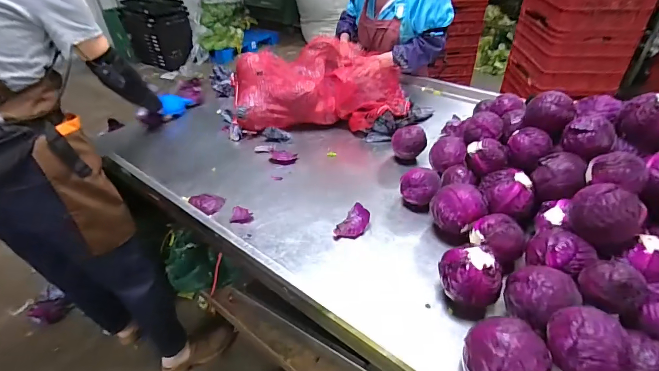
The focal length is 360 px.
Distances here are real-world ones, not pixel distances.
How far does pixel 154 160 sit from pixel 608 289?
3.661 ft

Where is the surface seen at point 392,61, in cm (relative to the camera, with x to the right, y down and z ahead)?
(25.0, -49.2, 143.4)

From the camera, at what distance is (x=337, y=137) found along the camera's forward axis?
1189 mm

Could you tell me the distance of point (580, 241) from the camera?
2.117 feet

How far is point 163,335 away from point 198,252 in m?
0.407

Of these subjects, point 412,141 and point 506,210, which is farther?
point 412,141

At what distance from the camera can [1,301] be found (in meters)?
1.550

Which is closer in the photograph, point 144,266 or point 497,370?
point 497,370

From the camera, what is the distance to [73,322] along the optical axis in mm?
1456

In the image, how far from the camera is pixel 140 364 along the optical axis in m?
1.330

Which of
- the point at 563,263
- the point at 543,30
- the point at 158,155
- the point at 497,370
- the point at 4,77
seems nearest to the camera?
the point at 497,370

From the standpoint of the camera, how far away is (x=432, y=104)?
4.294 feet

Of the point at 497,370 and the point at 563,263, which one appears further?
the point at 563,263

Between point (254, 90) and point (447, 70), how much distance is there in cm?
164.9

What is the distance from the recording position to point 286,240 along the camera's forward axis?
0.810 metres

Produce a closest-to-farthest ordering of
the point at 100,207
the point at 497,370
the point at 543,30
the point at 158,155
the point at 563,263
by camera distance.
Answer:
the point at 497,370
the point at 563,263
the point at 100,207
the point at 158,155
the point at 543,30

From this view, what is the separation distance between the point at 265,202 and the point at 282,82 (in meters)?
0.496

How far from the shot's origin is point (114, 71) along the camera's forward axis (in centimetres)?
92.9

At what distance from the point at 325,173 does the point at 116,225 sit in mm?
610

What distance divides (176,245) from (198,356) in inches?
19.97

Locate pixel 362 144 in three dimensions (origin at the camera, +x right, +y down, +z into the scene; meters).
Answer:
(0.104, -0.129, 1.146)

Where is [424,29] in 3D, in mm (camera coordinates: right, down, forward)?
(351, -579, 1341)

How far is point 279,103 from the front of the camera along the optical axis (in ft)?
3.924
